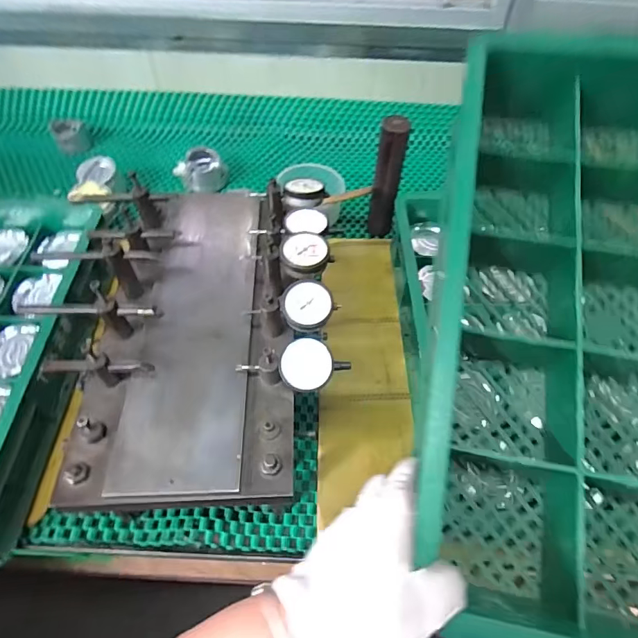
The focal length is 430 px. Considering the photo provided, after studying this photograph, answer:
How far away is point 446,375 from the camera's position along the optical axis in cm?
30.3

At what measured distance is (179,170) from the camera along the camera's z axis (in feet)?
2.936

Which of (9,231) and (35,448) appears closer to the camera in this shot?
(35,448)

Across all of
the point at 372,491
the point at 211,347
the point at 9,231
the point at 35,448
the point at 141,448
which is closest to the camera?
the point at 372,491

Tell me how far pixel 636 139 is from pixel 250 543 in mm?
637

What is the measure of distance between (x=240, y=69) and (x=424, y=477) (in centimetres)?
96.4

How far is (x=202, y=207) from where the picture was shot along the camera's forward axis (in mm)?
635

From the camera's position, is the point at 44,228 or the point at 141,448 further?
the point at 44,228

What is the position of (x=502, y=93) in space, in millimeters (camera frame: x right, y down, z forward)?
(200, -247, 473)

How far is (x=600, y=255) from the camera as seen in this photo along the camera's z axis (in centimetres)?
38.7

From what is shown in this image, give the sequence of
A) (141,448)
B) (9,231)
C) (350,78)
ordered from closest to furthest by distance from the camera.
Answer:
(141,448) → (9,231) → (350,78)

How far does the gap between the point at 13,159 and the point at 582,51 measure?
3.643 ft

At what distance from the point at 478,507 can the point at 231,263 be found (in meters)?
0.395

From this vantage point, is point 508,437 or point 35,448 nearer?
point 508,437

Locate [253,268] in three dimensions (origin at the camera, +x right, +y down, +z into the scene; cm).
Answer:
(-8.5, -6.6, 55.8)

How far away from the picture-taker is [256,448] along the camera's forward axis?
0.425 meters

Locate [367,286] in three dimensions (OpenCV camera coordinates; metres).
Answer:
(0.084, -0.058, 0.756)

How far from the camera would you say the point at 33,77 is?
3.318ft

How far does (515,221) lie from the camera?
0.463 metres

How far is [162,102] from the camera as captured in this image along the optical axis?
98.9 cm

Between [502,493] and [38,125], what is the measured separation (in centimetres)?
121.0

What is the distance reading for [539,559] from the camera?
13.45 inches

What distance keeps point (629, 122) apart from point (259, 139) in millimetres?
749
